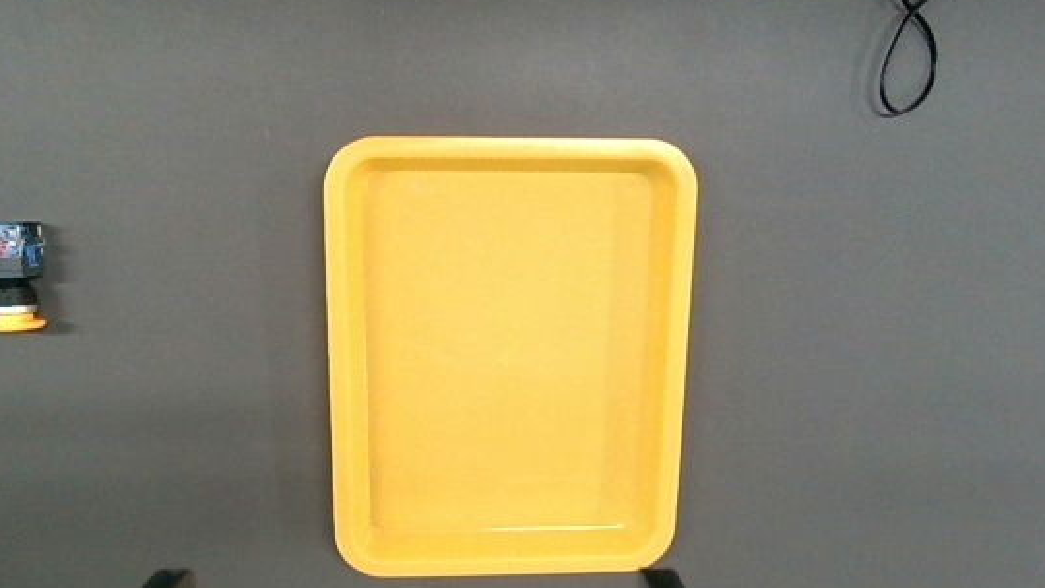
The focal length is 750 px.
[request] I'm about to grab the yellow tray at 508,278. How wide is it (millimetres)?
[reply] 266
